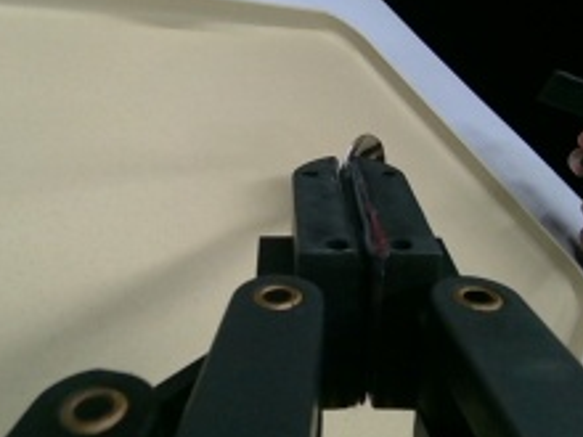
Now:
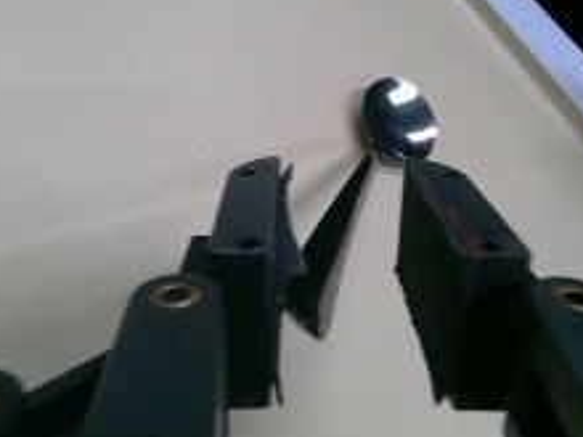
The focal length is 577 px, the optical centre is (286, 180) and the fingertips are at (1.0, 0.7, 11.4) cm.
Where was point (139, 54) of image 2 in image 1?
[41, 143]
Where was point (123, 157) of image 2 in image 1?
[21, 247]
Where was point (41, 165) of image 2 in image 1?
out of view
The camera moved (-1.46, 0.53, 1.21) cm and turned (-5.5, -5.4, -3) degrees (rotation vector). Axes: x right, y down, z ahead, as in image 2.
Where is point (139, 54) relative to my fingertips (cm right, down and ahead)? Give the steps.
In image 1: (41, 143)
Lens distortion: small
Without the rotation = (41, 143) rotated by (5.5, 5.4, 3) degrees = (104, 78)
Disparity in x = 104 − 139 = -35 px
Pixels from centre = 104 − 286 = -182 px
Depth = (focal length × move right − pixels from centre × move ahead) ÷ disparity = (577 × (-1.46) − (-182) × 1.21) ÷ (-35) = (-842.42 − (-220.22)) ÷ (-35) = -622.2 ÷ (-35) = 17.8 cm
Right of the camera = (x − centre x) × depth ÷ focal length = (139 − 286) × 17.8 ÷ 577 = -4.5 cm
Down from the camera = (y − centre y) × depth ÷ focal length = (54 − 180) × 17.8 ÷ 577 = -3.9 cm
From the fingertips = (right, down, depth) − fingertips = (-4.5, -3.9, 17.8) − (1.0, 0.7, 11.4) = (-5.5, -4.6, 6.4) cm
Between the fingers? no
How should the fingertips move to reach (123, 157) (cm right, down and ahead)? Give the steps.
In image 1: (21, 247)
Lens distortion: small
Without the rotation = (21, 247) rotated by (5.5, 5.4, 3) degrees = (84, 178)
Disparity in x = 84 − 123 = -39 px
Pixels from centre = 84 − 286 = -202 px
Depth = (focal length × move right − pixels from centre × move ahead) ÷ disparity = (577 × (-1.46) − (-202) × 1.21) ÷ (-39) = (-842.42 − (-244.42)) ÷ (-39) = -598 ÷ (-39) = 15.3 cm
Right of the camera = (x − centre x) × depth ÷ focal length = (123 − 286) × 15.3 ÷ 577 = -4.3 cm
Down from the camera = (y − centre y) × depth ÷ focal length = (157 − 180) × 15.3 ÷ 577 = -0.6 cm
From the fingertips = (right, down, depth) − fingertips = (-4.3, -0.6, 15.3) − (1.0, 0.7, 11.4) = (-5.3, -1.3, 3.9) cm
Between the fingers? no
